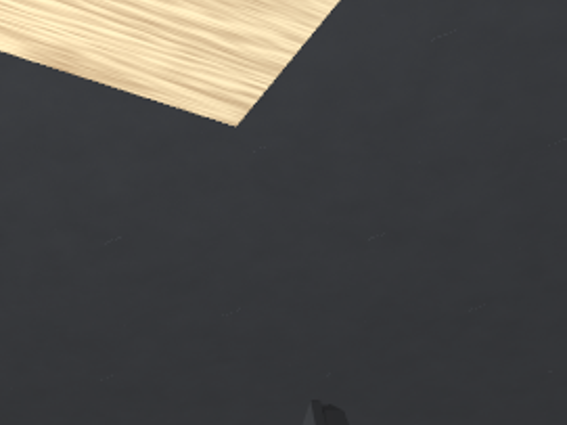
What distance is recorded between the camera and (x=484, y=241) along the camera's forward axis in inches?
67.53

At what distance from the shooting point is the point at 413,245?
1701mm

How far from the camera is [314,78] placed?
1392mm

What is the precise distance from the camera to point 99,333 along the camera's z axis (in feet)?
5.858

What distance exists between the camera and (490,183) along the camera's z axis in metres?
1.606
